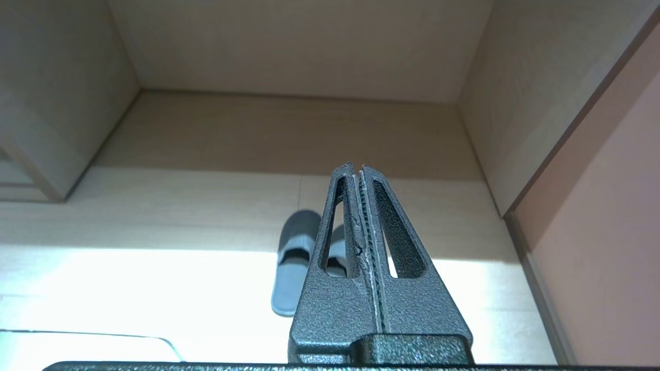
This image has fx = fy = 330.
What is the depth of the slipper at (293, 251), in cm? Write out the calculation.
Actual span ~ 25.5 cm
Edges: (277, 313), (305, 210)
Apparent span = sqrt((305 - 277)**2 + (313 - 210)**2) = 107 px
Depth = focal length * actual span / apparent span = 330 * 25.5 / 107 = 78.6 cm
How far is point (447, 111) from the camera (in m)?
1.21
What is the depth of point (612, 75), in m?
0.58
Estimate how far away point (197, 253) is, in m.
0.80
